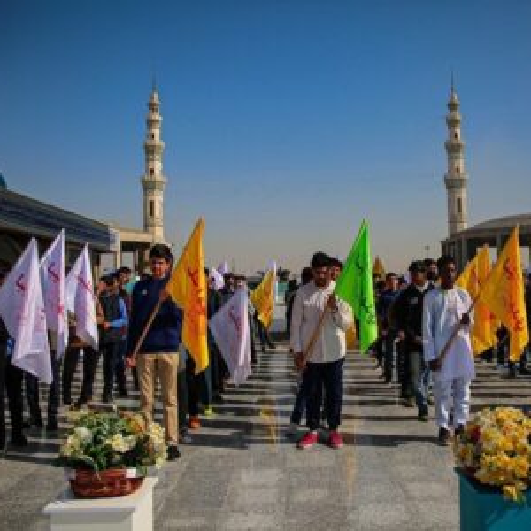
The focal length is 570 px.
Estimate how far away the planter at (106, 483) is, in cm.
277.5
